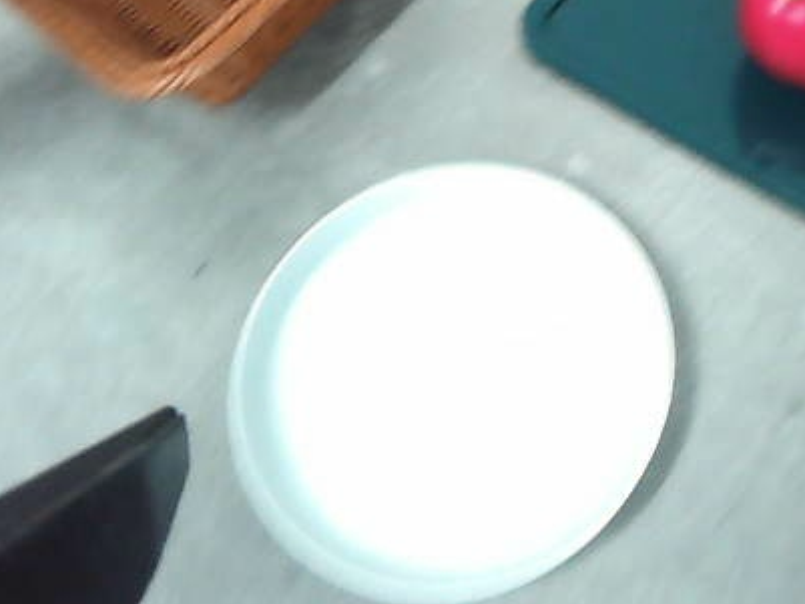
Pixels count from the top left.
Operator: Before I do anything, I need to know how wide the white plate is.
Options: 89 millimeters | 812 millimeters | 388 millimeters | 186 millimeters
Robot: 186 millimeters
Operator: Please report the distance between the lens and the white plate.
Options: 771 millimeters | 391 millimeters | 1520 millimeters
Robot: 391 millimeters
